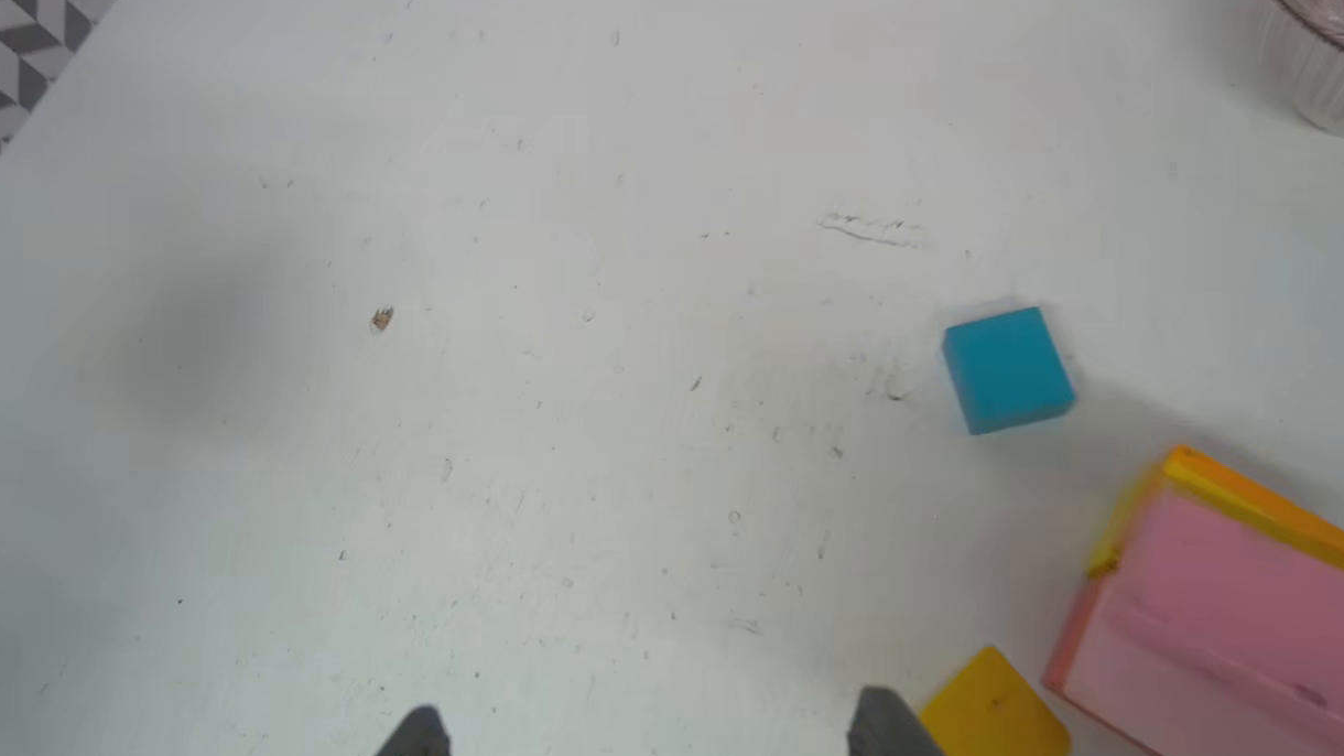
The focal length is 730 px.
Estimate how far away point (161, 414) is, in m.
0.33
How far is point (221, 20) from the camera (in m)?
0.44
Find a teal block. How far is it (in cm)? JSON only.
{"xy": [1004, 365], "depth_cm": 22.4}
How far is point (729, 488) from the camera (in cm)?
24.5
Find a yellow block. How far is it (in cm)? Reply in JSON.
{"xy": [988, 719], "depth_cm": 19.4}
